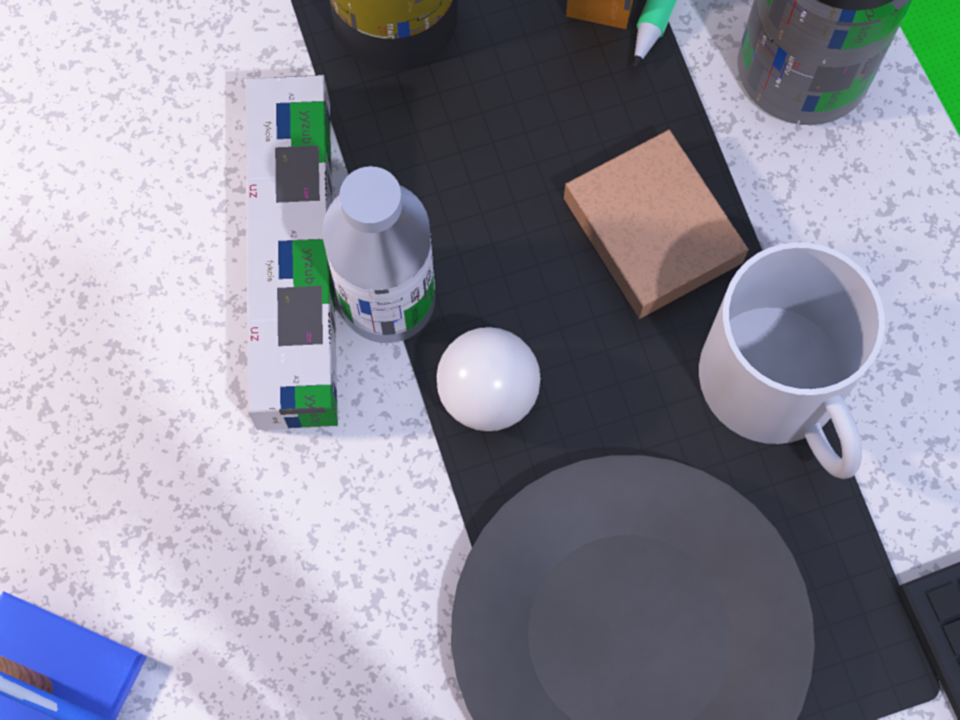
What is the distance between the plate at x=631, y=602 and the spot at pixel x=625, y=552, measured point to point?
2.7 cm.
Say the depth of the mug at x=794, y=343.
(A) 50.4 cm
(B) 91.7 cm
(B)
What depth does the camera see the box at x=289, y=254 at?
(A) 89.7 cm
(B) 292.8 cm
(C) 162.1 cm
(A)
